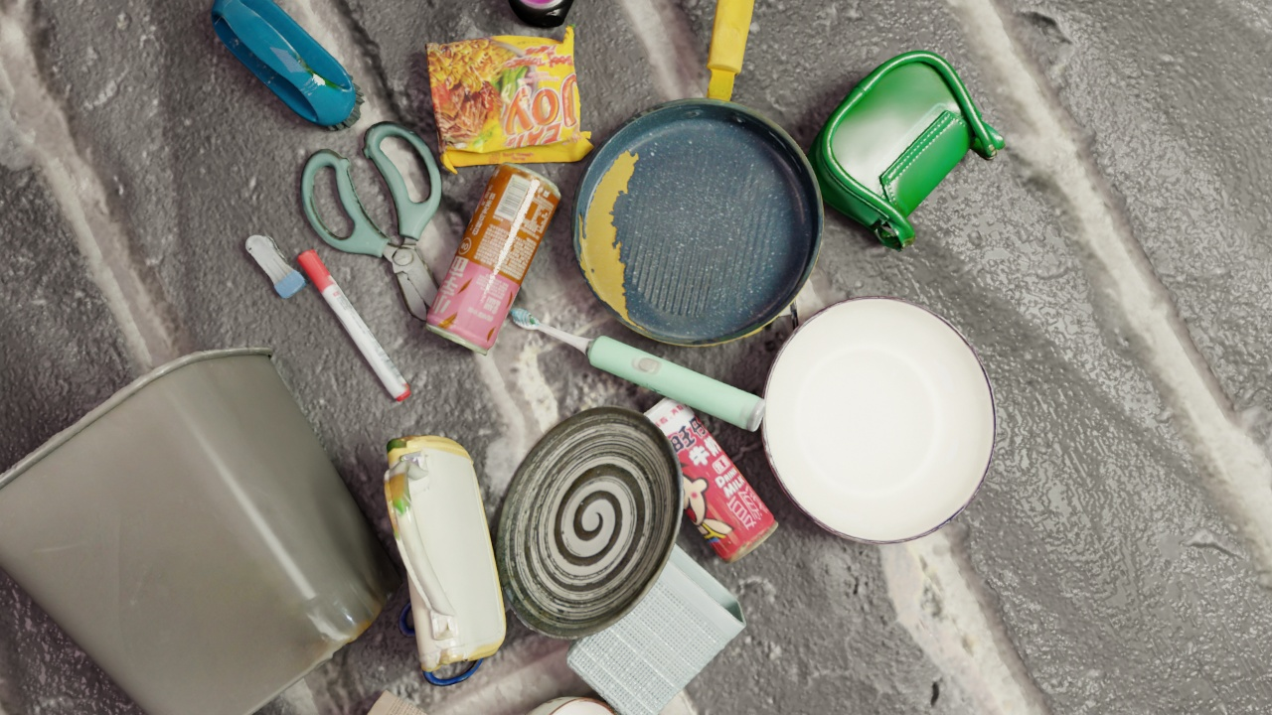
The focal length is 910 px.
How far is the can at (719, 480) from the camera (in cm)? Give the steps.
Edge pixels: (650, 408), (754, 549)
Real size across the line of sight ≈ 13.8 cm
Apparent size = √((754 - 650)² + (549 - 408)²) = 175 px
Distance from the camera = focal length · real size / apparent size = 910 · 13.8 / 175 = 71.8 cm
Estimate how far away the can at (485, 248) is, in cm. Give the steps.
Edge pixels: (532, 171), (454, 343)
Real size across the line of sight ≈ 15.1 cm
Apparent size = √((532 - 454)² + (343 - 171)²) = 189 px
Distance from the camera = focal length · real size / apparent size = 910 · 15.1 / 189 = 72.7 cm
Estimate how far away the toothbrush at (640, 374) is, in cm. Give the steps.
Edge pixels: (509, 313), (762, 418)
Real size across the line of sight ≈ 21.3 cm
Apparent size = √((762 - 509)² + (418 - 313)²) = 274 px
Distance from the camera = focal length · real size / apparent size = 910 · 21.3 / 274 = 70.7 cm
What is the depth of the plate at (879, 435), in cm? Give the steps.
Edge pixels: (879, 297), (879, 543)
Real size across the line of sight ≈ 19.4 cm
Apparent size = 543 - 297 = 246 px
Distance from the camera = focal length · real size / apparent size = 910 · 19.4 / 246 = 71.8 cm
